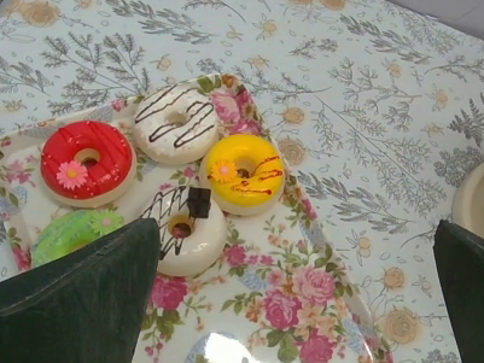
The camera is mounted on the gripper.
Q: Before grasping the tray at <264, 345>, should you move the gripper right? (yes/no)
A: no
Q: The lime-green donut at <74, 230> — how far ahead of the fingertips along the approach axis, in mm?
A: 94 mm
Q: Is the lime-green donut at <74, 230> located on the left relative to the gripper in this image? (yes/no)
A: yes
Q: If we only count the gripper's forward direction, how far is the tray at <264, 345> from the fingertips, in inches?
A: 1.8 in
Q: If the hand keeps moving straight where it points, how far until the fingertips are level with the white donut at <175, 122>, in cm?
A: 19.6 cm
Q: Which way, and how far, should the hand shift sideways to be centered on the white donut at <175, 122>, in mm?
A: left 102 mm
